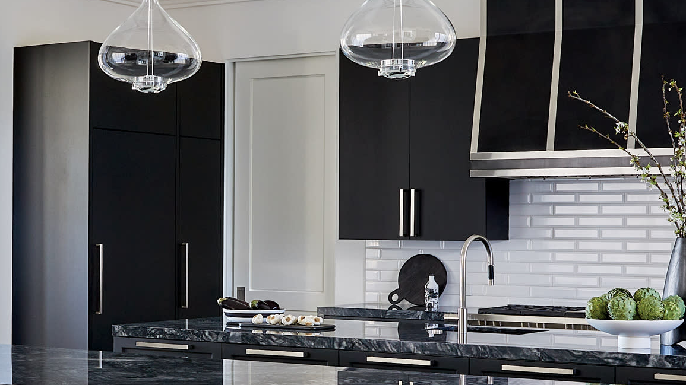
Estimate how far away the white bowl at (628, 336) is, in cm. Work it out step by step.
Opposite edges: (584, 320), (683, 320)
Physical span ≈ 40.0 cm
Span in pixels = 683 - 584 = 99 px
Focal length ≈ 1310 px
Distance from the camera = focal length · physical span / span in pixels = 1310 · 40.0 / 99 = 529.3 cm
